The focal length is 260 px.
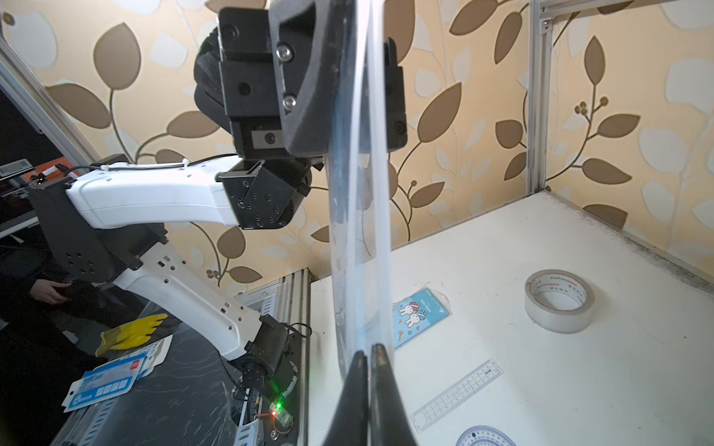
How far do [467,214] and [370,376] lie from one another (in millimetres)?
806

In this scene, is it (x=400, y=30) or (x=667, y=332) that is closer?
(x=667, y=332)

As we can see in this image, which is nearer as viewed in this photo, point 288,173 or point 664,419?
point 288,173

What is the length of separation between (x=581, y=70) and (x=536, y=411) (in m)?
0.62

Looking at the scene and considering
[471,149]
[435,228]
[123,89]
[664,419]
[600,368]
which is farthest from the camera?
[435,228]

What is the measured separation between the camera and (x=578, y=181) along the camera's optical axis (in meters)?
0.63

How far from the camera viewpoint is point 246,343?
42.0 centimetres

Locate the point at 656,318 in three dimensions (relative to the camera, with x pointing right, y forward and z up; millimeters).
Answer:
(467, 392, -139)

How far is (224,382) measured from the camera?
57.5cm

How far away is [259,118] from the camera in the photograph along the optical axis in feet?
0.49

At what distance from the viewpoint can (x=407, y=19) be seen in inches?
21.60

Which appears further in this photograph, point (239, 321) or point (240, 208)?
point (239, 321)

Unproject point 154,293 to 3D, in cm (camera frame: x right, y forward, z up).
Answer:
(-27.4, 36.0, -8.9)

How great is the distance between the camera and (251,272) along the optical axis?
31.49 inches

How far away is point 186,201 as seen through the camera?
0.909ft

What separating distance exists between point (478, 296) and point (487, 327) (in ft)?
0.23

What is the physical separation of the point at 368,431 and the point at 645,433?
1.518 feet

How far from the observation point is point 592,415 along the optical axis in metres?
0.34

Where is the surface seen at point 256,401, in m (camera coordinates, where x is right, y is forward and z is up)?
(-0.179, 0.476, -0.299)

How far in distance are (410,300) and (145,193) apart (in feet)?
1.62

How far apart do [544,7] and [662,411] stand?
70.1cm

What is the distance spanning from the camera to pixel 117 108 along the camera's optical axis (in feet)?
1.82

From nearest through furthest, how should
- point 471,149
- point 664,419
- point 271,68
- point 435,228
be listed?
point 271,68
point 664,419
point 471,149
point 435,228
